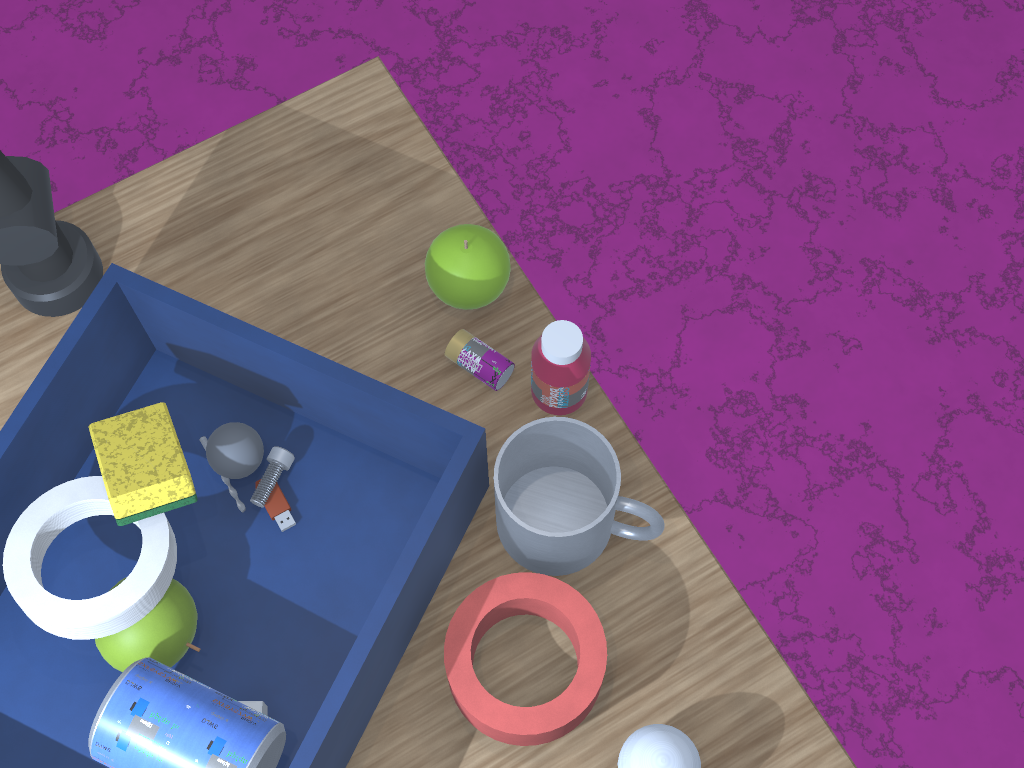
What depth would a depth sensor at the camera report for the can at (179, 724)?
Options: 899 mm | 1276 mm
899 mm
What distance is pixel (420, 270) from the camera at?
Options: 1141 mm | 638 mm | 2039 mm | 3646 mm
1141 mm
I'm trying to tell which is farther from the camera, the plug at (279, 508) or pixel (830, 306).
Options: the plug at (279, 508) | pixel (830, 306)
pixel (830, 306)
